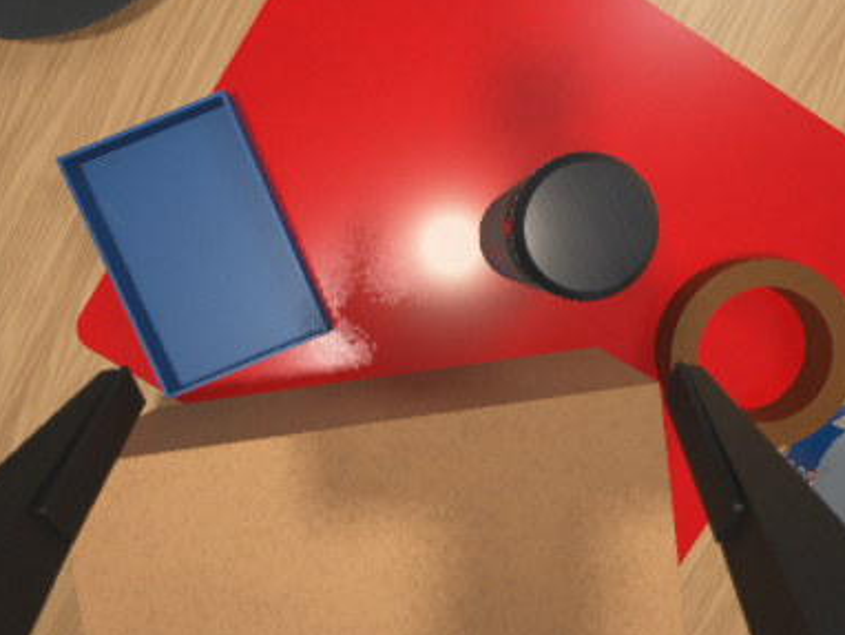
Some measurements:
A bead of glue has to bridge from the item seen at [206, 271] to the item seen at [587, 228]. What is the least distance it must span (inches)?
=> About 3.7 in.
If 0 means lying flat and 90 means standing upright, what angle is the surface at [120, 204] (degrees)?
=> About 0°.
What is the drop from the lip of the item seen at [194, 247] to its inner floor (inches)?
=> About 0.6 in.
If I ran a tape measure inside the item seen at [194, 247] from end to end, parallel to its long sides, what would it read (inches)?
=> About 5.3 in.
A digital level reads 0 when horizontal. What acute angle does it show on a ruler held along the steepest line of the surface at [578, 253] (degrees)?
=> About 0°.
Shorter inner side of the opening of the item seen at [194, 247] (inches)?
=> About 3.5 in.
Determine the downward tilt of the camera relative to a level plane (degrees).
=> About 83°.
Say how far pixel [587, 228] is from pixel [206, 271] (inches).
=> About 8.8 in.
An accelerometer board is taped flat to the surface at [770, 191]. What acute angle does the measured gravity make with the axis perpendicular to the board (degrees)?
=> About 0°.
